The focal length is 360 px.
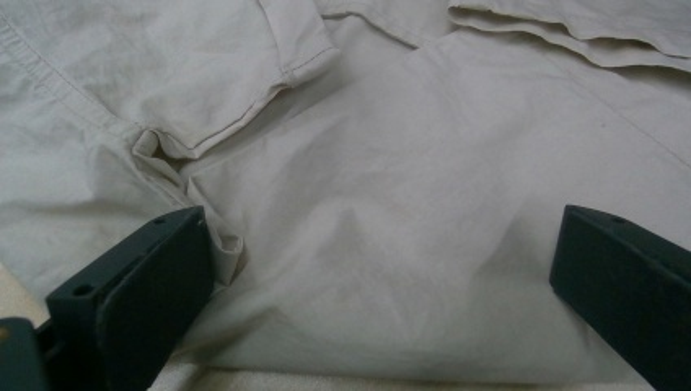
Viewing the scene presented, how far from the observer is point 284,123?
0.331 ft

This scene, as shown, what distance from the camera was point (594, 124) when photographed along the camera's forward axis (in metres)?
0.12

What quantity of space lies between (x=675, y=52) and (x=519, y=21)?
57mm

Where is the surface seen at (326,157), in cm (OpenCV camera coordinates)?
(-0.5, -1.0, 9.6)

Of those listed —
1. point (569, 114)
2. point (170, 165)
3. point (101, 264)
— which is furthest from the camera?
point (569, 114)

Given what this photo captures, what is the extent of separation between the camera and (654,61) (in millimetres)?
128

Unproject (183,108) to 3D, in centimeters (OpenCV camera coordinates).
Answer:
(-4.7, -2.5, 10.1)

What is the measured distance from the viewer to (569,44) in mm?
130

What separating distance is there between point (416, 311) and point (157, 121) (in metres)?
0.09

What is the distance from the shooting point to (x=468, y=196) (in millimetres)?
92

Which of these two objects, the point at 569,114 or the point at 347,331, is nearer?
the point at 347,331

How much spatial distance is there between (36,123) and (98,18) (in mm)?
54

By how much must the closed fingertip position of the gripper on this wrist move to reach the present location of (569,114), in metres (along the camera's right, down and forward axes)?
(0.066, -0.035, 0.005)

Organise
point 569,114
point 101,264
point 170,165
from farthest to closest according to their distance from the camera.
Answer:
point 569,114 > point 170,165 > point 101,264

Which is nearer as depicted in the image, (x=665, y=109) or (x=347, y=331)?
(x=347, y=331)

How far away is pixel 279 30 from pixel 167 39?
0.04 m

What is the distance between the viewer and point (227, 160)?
0.10 m

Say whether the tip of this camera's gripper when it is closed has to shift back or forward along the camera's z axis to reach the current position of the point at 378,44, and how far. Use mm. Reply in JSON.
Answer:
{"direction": "forward", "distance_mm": 19}

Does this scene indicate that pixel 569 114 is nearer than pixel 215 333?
No

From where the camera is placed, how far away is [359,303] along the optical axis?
0.268ft

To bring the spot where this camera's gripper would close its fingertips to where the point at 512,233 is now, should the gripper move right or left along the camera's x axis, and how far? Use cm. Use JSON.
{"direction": "right", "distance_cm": 3.2}

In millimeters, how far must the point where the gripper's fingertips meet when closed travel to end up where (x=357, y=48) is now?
64

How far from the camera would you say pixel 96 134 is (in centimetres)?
9.1

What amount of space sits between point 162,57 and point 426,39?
9.2 cm

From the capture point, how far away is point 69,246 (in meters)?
0.08

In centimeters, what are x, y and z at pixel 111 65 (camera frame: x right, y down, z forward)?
(-7.1, -4.0, 10.7)
